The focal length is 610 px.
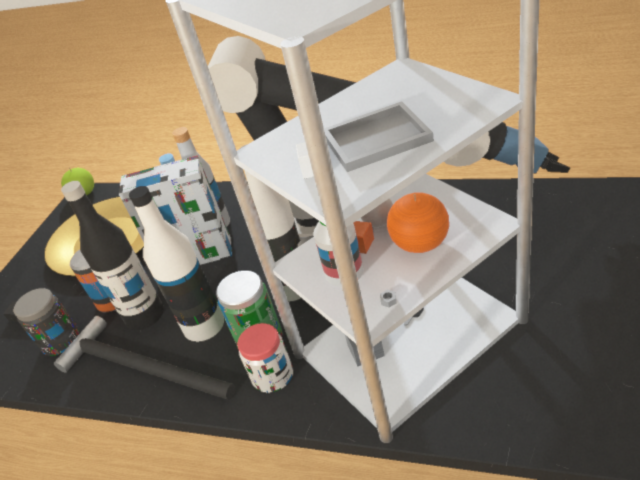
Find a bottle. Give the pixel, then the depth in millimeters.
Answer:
(114, 263), 1019 millimeters

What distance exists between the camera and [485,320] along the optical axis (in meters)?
0.968

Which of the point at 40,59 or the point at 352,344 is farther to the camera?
the point at 40,59

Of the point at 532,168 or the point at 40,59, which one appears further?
the point at 40,59

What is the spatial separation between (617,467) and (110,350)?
79.7 centimetres

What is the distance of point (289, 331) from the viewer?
37.47 inches

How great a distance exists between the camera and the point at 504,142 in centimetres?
103.3

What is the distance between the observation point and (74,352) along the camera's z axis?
1081 mm

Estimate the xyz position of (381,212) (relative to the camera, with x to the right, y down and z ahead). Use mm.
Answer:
(86, -38, 856)

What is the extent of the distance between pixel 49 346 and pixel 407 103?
76.6cm

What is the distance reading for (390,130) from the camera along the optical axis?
71.2cm

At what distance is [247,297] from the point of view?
0.937 meters

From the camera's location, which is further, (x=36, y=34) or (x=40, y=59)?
(x=36, y=34)

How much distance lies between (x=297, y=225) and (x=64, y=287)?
499 millimetres

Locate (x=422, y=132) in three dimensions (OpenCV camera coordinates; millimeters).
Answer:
(115, -121, 691)

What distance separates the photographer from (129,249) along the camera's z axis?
1.041 meters

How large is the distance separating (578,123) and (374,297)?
248.9 centimetres

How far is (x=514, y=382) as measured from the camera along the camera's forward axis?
887mm
